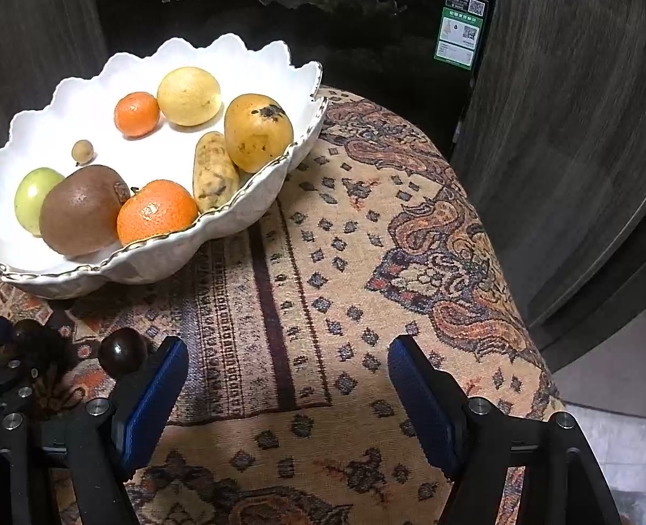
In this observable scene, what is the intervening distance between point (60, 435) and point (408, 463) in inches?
5.38

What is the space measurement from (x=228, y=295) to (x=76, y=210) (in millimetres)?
102

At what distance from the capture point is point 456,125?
366mm

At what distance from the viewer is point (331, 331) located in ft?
0.545

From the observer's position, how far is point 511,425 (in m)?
0.070

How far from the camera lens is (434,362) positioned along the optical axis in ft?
0.515

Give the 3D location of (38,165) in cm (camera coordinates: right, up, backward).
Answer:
(-25.0, 8.6, -19.9)

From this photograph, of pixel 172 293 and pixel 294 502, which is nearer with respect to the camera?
pixel 294 502

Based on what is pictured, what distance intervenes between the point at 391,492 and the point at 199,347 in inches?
4.69

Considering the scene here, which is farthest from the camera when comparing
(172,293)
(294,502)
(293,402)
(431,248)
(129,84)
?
(129,84)

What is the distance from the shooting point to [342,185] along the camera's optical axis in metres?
0.231

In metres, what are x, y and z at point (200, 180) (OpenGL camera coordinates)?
(-0.073, 0.050, -0.183)

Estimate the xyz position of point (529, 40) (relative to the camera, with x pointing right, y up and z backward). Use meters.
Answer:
(0.234, 0.234, -0.241)

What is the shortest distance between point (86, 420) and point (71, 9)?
2.176ft

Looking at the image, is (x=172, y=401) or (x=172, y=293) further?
(x=172, y=293)

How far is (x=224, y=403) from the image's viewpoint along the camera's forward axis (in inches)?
5.55

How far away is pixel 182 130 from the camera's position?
257 millimetres

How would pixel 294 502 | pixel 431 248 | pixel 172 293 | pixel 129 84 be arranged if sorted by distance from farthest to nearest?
pixel 129 84, pixel 431 248, pixel 172 293, pixel 294 502

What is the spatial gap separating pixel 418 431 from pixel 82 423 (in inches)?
3.70

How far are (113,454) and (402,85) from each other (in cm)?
42.0

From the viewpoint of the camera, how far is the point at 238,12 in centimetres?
32.4

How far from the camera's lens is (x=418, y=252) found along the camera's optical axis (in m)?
0.198

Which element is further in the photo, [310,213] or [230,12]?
[230,12]
